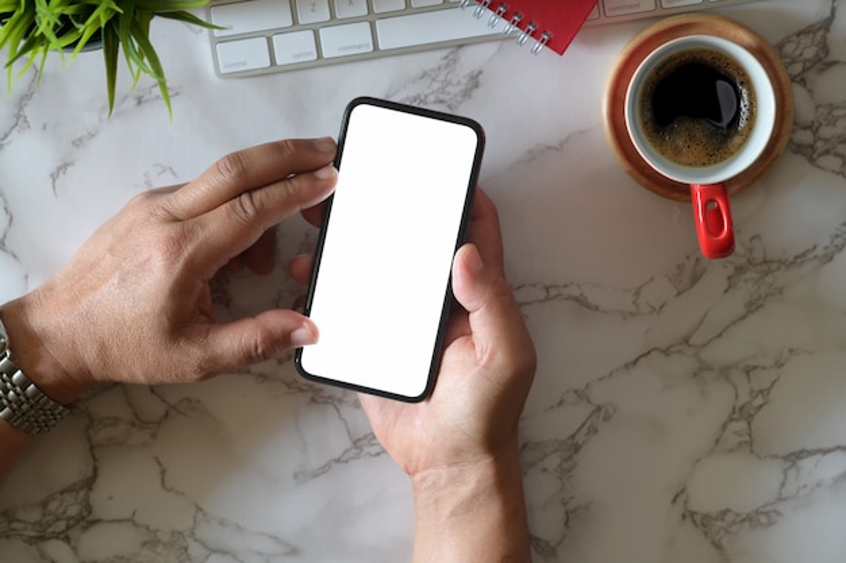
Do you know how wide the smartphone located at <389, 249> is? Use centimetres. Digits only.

7.2

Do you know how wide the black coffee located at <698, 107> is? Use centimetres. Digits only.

6.5

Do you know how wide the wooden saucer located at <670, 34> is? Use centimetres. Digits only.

10.5

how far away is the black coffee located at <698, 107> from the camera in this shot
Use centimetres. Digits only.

69.0

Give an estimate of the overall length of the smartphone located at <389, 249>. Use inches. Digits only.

6.2

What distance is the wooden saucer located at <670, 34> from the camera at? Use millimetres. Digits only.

693

